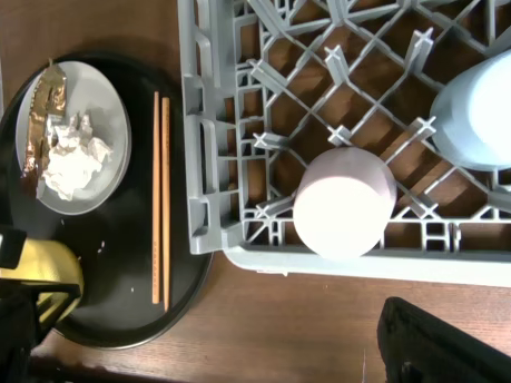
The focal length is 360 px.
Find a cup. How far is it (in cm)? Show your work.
Pixel: (346, 194)
Edge pixels: (299, 184), (387, 222)
Size in the image = √((387 - 299)² + (222 - 184)²) = 96 px
True size ≈ 5.9 cm
Depth = focal length · true size / size in the image = 360 · 5.9 / 96 = 22.1 cm
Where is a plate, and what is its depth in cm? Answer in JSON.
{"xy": [91, 95], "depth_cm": 44.5}
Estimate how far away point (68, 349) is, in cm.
49.5
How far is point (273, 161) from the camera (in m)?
0.349
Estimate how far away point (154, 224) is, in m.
0.416
